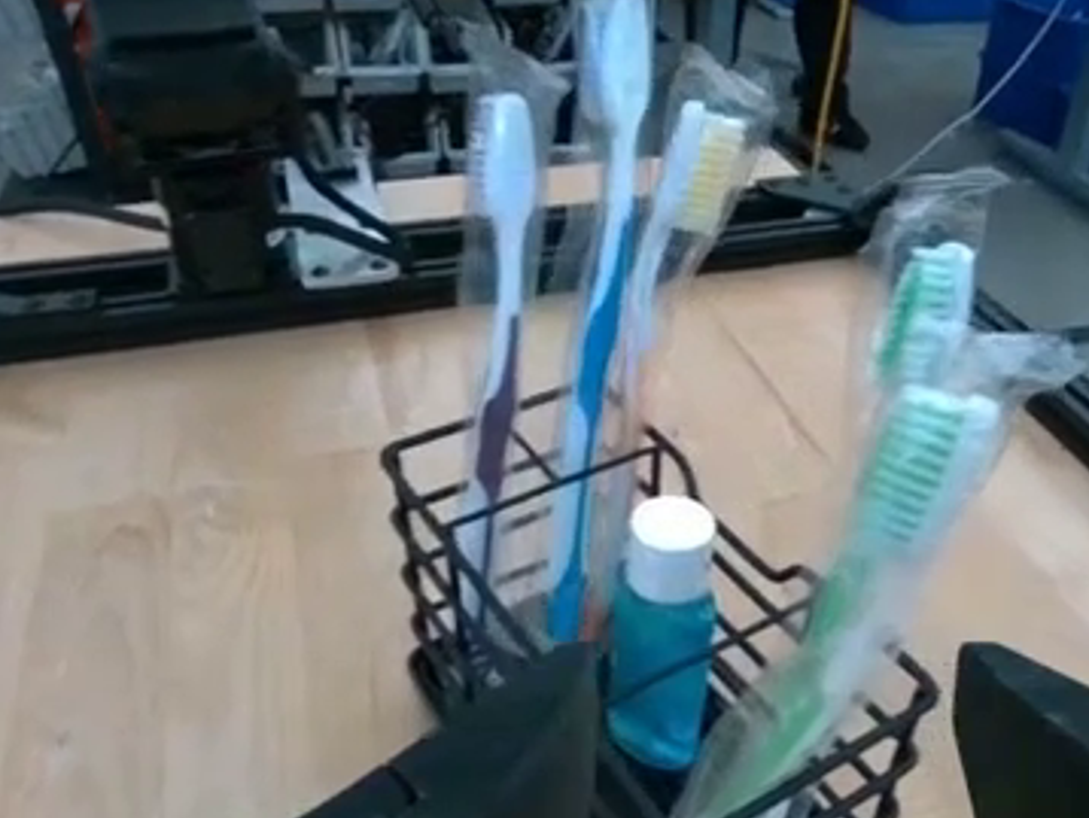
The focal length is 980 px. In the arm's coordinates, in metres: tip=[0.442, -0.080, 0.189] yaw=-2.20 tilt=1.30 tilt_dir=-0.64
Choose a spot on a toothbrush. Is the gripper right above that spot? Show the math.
Toothbrush: at (619, 10)
Going straight down, the gripper lands: below the picture
Error right in the picture ≈ -0.025 m
Error up in the picture ≈ 0.176 m
Picture right, in the arm's axes = (cos(yaw), sin(yaw)) = (cos(-2.20), sin(-2.20)) = (-0.589, -0.808)
Picture up, in the arm's axes = (-sin(yaw), cos(yaw)) = (0.808, -0.589)
Move = error right × picture right + error up × picture up = -0.025 × (-0.589, -0.808) + 0.176 × (0.808, -0.589) = (0.157, -0.083) m
Goal = tip + move = (0.442, -0.080) + (0.157, -0.083) = (0.599, -0.163) m
Length of the move = √(0.157² + (-0.083)²) = 0.178 m
Lined up (within 0.02 m)? 0.178 ≥ 0.02, so no
